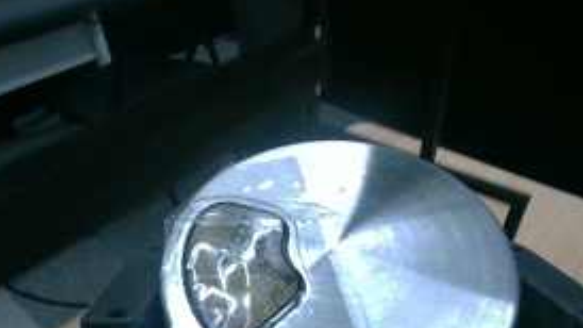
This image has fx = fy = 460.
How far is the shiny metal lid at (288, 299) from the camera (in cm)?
7.5
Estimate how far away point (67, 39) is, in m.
1.748
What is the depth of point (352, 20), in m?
1.389
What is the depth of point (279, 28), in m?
1.384
